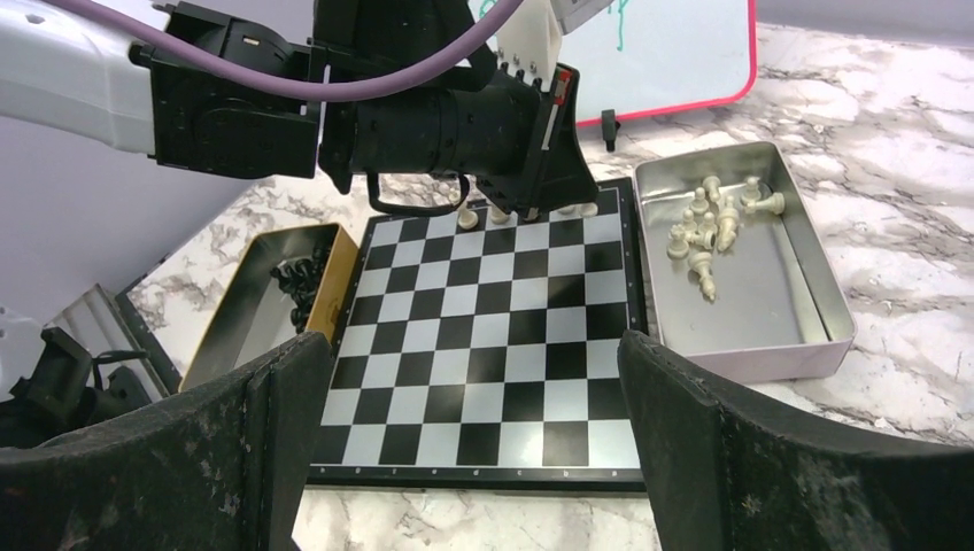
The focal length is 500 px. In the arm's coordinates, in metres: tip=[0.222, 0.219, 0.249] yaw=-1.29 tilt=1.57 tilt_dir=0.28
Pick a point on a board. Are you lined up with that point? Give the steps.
Board: pixel (474, 402)
Where the gripper would land if lowered vertically: (586, 531)
Error right in the image ≈ -0.071 m
Error up in the image ≈ 0.092 m
Image right, in the arm's axes = (cos(yaw), sin(yaw)) = (cos(-1.29), sin(-1.29)) = (0.277, -0.961)
Image up, in the arm's axes = (-sin(yaw), cos(yaw)) = (0.961, 0.277)
Move = error right × image right + error up × image up = -0.071 × (0.277, -0.961) + 0.092 × (0.961, 0.277) = (0.069, 0.094) m
New position = tip + move = (0.222, 0.219) + (0.069, 0.094) = (0.291, 0.313) m
Length of the move = √(0.069² + 0.094²) = 0.117 m
Lined up (within 0.02 m)? 0.117 ≥ 0.02, so no
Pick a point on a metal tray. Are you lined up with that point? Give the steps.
Metal tray: pixel (772, 333)
Where the gripper would land if lowered vertically: (586, 531)
Error right in the image ≈ 0.151 m
Error up in the image ≈ 0.119 m
Image right, in the arm's axes = (cos(yaw), sin(yaw)) = (cos(-1.29), sin(-1.29)) = (0.277, -0.961)
Image up, in the arm's axes = (-sin(yaw), cos(yaw)) = (0.961, 0.277)
Move = error right × image right + error up × image up = 0.151 × (0.277, -0.961) + 0.119 × (0.961, 0.277) = (0.156, -0.112) m
New position = tip + move = (0.222, 0.219) + (0.156, -0.112) = (0.378, 0.107) m
Length of the move = √(0.156² + (-0.112)²) = 0.192 m
Lined up (within 0.02 m)? 0.192 ≥ 0.02, so no
